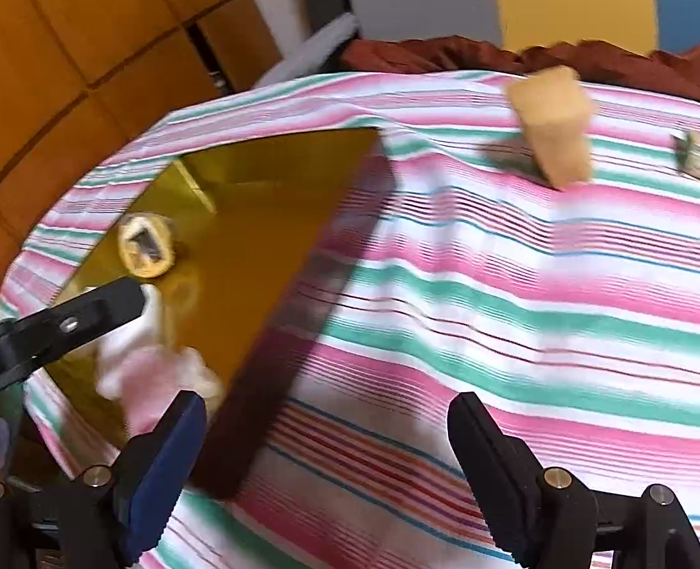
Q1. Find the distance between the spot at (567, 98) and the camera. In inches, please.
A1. 8.4 in

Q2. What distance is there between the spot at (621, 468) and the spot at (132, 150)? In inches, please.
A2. 34.9 in

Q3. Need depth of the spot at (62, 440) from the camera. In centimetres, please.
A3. 26.6 cm

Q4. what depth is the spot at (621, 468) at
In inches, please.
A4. 5.4 in

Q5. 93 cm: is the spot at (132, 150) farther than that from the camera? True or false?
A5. false

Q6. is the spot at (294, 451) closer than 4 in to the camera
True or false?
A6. false

